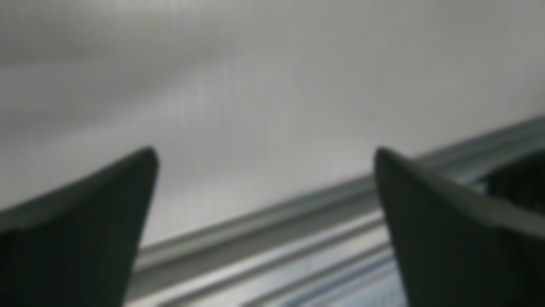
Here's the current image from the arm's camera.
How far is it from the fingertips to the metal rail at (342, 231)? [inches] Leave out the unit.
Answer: 6.9
